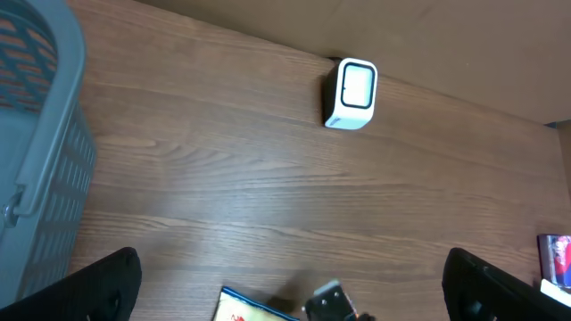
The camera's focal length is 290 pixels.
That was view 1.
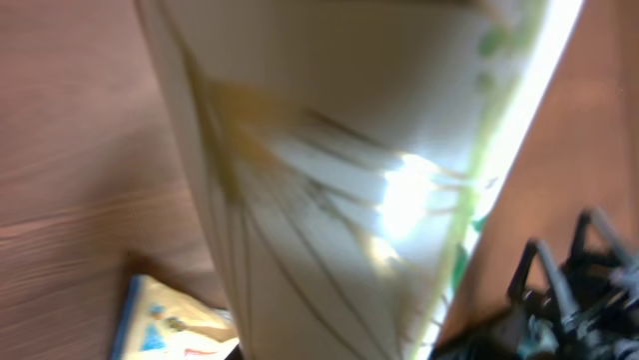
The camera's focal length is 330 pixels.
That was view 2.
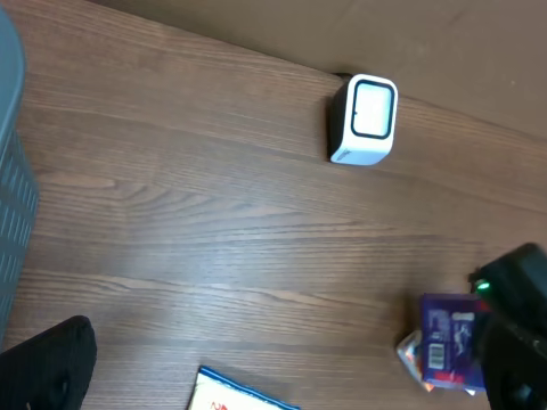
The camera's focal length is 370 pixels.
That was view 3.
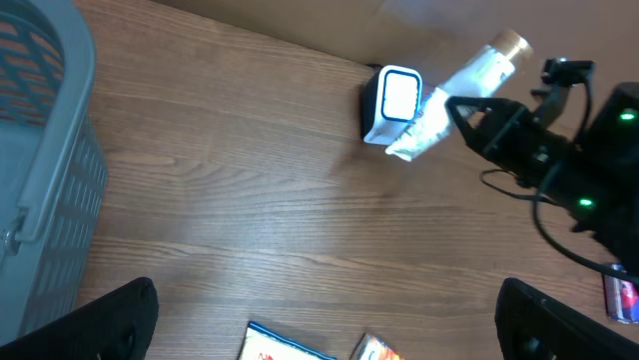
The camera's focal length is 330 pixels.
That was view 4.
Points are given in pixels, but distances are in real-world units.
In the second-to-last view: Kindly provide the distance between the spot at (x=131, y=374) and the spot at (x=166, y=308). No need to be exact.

3 inches

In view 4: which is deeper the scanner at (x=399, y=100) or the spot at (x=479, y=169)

the spot at (x=479, y=169)

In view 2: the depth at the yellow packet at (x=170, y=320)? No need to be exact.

13 inches

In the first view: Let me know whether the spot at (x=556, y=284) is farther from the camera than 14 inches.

yes

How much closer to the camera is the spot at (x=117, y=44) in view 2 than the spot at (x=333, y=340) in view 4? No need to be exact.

6 inches

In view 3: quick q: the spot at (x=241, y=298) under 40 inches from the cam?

yes

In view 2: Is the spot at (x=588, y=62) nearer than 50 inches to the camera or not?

yes

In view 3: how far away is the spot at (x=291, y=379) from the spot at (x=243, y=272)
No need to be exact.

6 inches

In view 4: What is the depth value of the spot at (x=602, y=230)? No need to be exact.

12 inches

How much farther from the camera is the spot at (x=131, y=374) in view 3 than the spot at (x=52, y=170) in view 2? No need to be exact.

5 inches

